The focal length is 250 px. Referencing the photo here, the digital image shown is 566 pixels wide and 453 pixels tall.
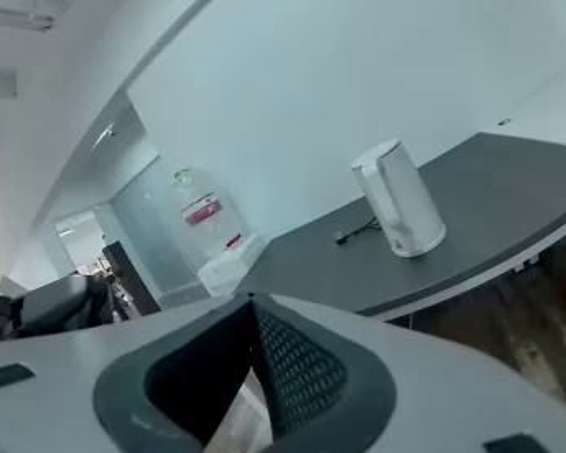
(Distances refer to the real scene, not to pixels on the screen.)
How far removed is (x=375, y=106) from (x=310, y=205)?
57.2cm

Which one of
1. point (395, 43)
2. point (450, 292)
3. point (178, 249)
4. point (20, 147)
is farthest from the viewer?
point (178, 249)

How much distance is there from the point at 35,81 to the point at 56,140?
2.662ft

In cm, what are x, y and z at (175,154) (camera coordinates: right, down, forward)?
(-66.4, -43.1, 138.7)

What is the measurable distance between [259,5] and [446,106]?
1.020 m

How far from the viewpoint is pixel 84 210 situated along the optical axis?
12.391 ft

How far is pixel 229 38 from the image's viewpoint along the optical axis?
40.46 inches

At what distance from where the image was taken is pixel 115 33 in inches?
44.38

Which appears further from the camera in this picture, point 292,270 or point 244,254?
point 244,254

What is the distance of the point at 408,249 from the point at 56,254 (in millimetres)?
5137

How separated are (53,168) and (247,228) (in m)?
2.187

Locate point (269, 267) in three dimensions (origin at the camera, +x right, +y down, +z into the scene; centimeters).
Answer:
(-5.6, 17.2, 104.7)

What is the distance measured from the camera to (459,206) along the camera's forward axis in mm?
607

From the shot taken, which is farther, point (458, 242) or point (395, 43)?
point (395, 43)

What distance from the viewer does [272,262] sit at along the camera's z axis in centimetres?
107.9

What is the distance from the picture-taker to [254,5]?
924mm

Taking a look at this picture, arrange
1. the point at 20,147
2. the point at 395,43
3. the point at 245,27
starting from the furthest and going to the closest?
the point at 20,147 → the point at 245,27 → the point at 395,43

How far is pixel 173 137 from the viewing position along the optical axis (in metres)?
1.346

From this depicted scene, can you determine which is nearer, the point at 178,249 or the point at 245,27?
the point at 245,27

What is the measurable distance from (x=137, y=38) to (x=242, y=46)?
0.772 meters

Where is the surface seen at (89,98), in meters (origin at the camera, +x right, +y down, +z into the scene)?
(-1.483, -0.927, 1.384)

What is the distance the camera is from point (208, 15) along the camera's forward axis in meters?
0.995

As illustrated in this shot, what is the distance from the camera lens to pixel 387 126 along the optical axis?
1.026m
